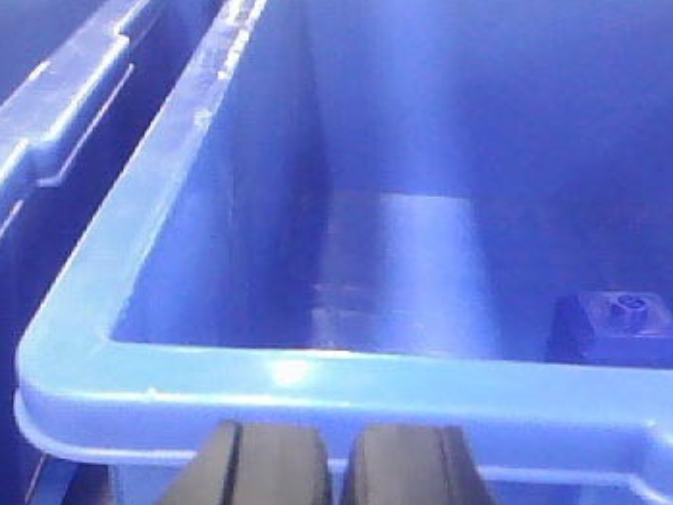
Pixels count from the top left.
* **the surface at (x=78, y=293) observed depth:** 7.9 in
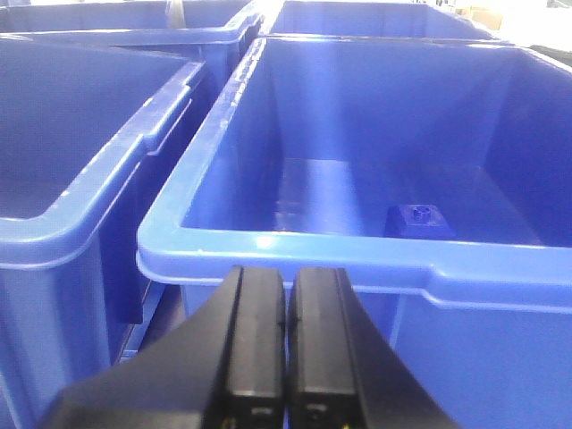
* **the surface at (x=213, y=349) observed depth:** 3.1 in
